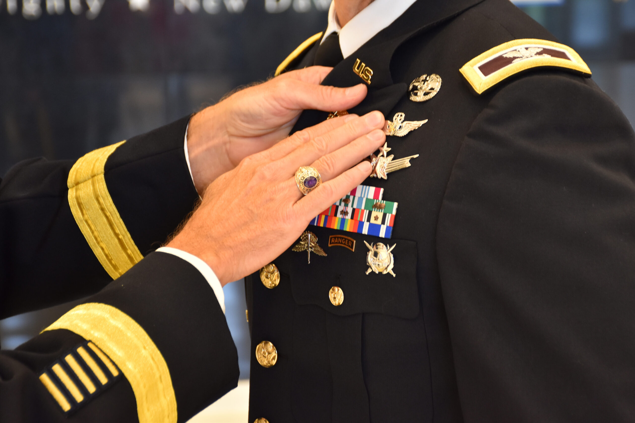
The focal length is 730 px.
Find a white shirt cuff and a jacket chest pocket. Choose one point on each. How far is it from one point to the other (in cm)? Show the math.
White shirt cuff: pixel (200, 268), depth ≈ 60.6 cm
Jacket chest pocket: pixel (356, 277), depth ≈ 59.9 cm
Difference in the image plane ≈ 12.9 cm
Depth difference = 60.6 - 59.9 = 0.7 cm
Total distance = sqrt(difference in the image plane^2 + depth difference^2) = sqrt(12.9^2 + 0.7^2) = 12.9 cm
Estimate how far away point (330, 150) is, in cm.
61.7
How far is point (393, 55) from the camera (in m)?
0.628
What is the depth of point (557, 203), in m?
0.517
